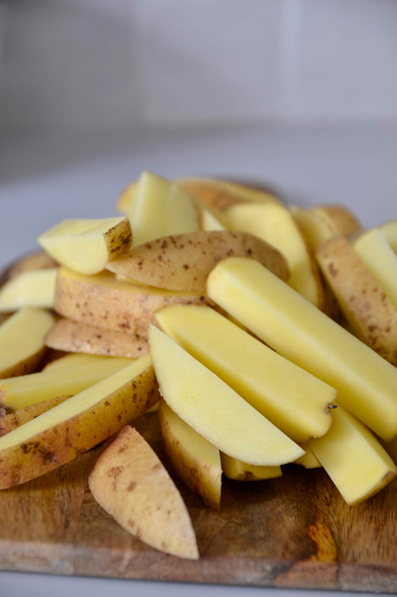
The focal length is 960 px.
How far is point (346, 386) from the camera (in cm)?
35.1
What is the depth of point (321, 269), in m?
0.424
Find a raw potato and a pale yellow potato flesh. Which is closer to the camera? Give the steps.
Raw potato: pixel (193, 259), depth: about 39.0 cm
Pale yellow potato flesh: pixel (251, 369), depth: about 35.1 cm
Compare the depths: 35.1 < 39.0
Closer to the camera: pale yellow potato flesh
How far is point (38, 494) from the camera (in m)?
0.343
